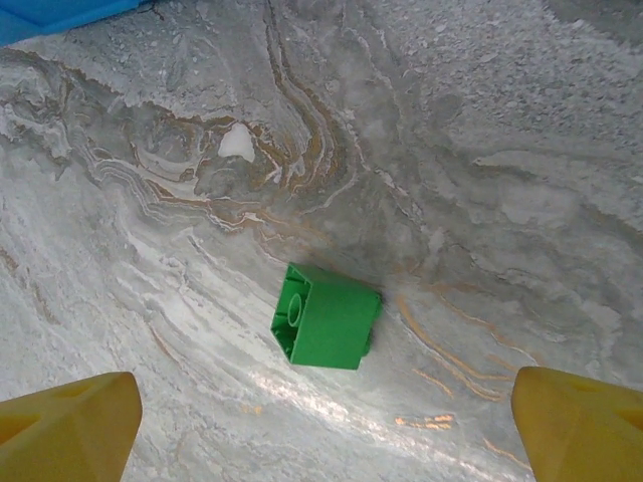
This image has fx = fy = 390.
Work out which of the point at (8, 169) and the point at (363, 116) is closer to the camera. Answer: the point at (363, 116)
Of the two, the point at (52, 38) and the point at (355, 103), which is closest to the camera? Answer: the point at (355, 103)
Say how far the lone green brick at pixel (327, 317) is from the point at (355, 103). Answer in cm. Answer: 9.1 cm
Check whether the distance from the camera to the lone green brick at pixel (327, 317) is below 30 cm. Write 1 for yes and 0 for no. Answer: 1
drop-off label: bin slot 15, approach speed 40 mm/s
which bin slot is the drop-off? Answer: slot 15
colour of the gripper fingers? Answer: yellow
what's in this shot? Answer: A green toy brick lies on its side on a grey marble-patterned surface, with two yellow gripper fingers at the bottom corners and part of a blue object at the top left.
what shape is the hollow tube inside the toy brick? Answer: round, like a cylinder
